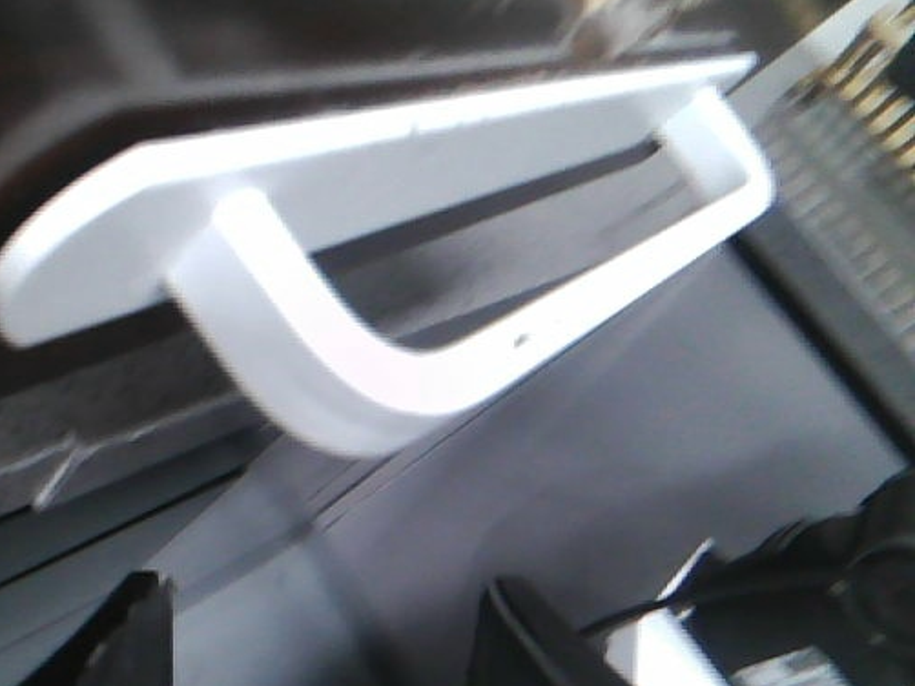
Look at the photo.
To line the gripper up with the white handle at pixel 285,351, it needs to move 0.5 cm left.
